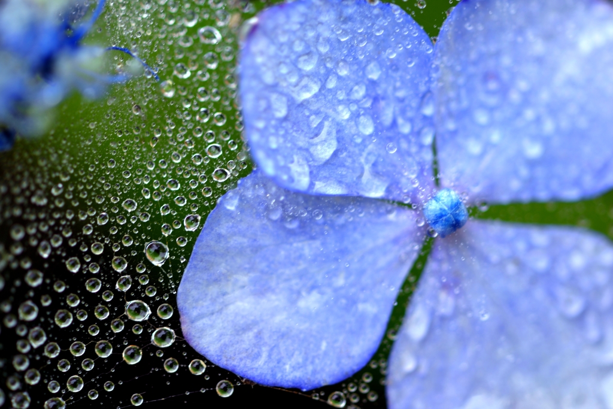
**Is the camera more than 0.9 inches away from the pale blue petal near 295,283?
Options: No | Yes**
Yes

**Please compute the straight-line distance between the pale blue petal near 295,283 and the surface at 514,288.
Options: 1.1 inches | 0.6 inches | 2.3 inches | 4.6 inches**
0.6 inches

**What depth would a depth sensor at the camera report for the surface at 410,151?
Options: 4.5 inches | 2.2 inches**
2.2 inches

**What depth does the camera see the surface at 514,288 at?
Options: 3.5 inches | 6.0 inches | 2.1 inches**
2.1 inches

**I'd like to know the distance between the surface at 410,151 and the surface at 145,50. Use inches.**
0.7 inches.

